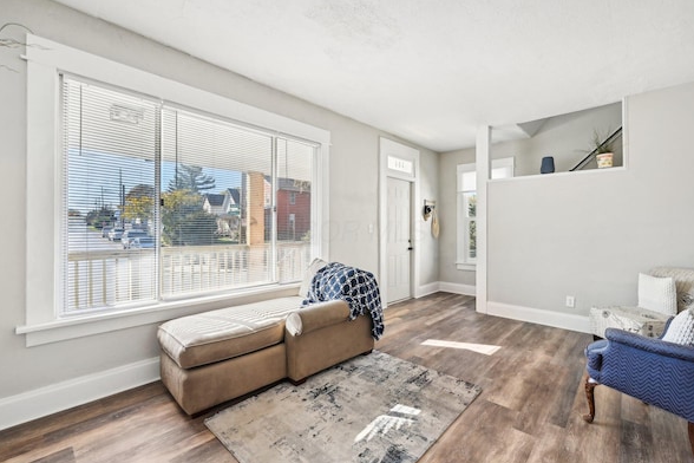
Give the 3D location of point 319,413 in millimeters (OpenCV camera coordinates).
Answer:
(-177, 1174, 2024)

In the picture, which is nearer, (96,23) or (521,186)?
(96,23)

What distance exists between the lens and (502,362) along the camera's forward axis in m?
2.81

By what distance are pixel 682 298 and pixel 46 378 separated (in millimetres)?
5055

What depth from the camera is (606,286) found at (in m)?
3.46

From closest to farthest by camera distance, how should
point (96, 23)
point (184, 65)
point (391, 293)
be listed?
point (96, 23)
point (184, 65)
point (391, 293)

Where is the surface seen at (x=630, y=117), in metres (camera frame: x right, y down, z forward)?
(3.06, -1.23, 3.31)

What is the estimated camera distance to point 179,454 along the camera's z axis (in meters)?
1.68

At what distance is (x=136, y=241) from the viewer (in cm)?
242

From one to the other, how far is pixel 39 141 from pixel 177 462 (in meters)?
2.08

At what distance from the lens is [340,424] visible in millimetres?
1912

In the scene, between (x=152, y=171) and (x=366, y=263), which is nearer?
(x=152, y=171)

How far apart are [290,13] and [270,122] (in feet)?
3.99

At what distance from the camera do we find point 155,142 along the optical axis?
8.25 feet

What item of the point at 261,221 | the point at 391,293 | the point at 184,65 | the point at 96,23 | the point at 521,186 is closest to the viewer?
the point at 96,23

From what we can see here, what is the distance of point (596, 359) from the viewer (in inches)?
72.1

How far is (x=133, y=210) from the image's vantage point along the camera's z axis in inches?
94.8

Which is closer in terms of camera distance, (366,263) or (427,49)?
(427,49)

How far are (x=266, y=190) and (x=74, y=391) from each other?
6.95ft

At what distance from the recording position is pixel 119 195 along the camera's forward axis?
2.35m

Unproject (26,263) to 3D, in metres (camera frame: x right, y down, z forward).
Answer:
(-1.98, 0.20, 1.97)

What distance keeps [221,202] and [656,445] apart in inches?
135

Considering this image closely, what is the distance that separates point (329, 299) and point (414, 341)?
1.18 metres
